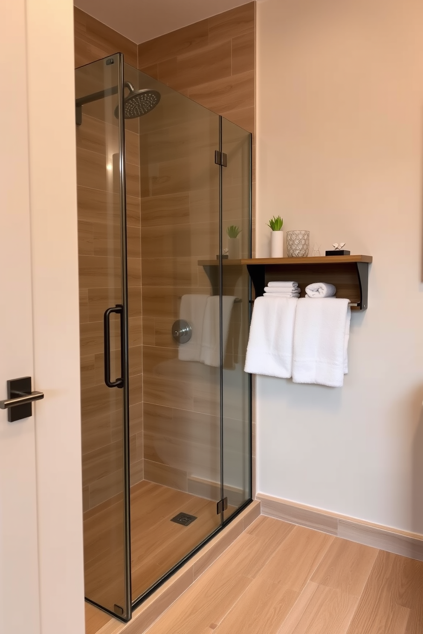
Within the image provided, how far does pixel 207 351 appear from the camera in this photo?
211 cm

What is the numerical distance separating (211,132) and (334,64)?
0.62 m

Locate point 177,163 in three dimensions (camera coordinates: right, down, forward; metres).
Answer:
(-0.14, -0.61, 1.89)

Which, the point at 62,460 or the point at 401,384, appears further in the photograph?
the point at 401,384

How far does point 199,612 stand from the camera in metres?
1.73

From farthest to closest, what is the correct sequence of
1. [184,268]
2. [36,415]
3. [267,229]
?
1. [267,229]
2. [184,268]
3. [36,415]

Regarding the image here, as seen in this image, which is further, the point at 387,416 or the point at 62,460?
the point at 387,416

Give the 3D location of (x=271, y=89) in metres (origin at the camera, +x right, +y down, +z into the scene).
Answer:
(0.28, -1.07, 2.25)

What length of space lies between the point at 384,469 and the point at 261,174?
4.80 ft

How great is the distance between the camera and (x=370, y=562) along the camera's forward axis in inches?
79.0

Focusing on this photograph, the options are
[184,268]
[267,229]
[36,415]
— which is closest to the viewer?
[36,415]

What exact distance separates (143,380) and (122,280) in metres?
0.65

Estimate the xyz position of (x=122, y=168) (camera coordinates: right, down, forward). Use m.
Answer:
(-0.27, -0.45, 1.46)

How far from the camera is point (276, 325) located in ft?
7.07

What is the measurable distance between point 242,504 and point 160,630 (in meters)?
0.81

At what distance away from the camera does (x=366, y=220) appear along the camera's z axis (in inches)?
80.7

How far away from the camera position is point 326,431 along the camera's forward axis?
2221mm

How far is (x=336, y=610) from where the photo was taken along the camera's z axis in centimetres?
174

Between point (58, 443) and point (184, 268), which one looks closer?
point (58, 443)

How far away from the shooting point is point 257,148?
7.57 feet

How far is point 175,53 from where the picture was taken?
8.21ft

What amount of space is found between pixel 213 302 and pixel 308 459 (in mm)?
884

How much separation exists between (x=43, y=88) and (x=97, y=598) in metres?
1.56
